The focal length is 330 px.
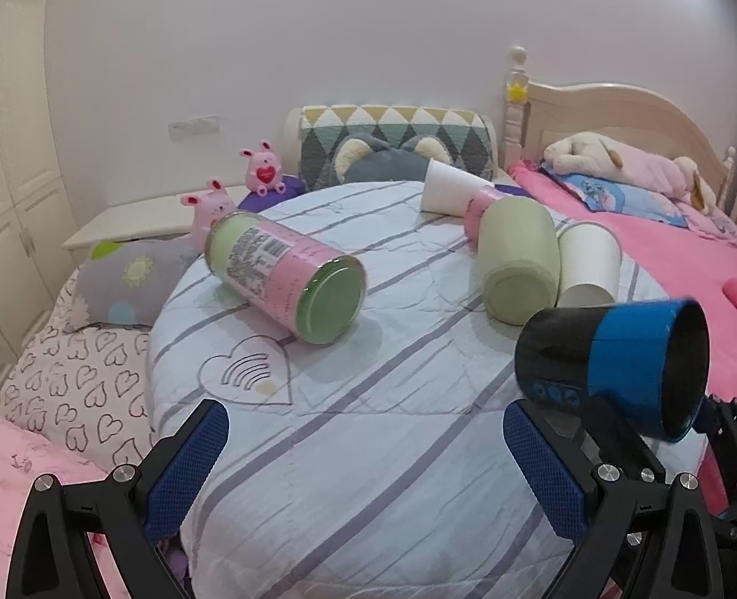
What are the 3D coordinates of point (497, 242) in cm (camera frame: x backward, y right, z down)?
(-24.7, 10.1, -4.5)

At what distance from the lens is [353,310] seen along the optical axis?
0.239 meters

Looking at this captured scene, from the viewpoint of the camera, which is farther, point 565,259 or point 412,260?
point 412,260

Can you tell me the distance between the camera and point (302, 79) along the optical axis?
104.3 centimetres

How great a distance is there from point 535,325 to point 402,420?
0.093m

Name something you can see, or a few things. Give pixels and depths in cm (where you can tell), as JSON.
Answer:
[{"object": "round desk", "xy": [371, 464], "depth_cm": 15.8}, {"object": "white paper cup", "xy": [588, 264], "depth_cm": 22.3}, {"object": "clear cylinder jar", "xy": [287, 274]}]

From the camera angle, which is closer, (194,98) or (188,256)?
(188,256)

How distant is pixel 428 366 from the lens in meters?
0.215

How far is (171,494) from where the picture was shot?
0.065 metres

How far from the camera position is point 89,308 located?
83.0cm

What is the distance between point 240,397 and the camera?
0.189m

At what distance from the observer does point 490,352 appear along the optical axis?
22.5cm

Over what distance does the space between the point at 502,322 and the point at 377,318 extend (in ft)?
0.330

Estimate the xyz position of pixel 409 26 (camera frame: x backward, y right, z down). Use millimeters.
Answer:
(-910, 153, -993)

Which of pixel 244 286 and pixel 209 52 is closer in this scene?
pixel 244 286

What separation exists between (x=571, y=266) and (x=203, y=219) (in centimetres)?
60.8

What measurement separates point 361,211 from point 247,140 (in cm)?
105.1

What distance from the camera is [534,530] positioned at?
12.2 cm
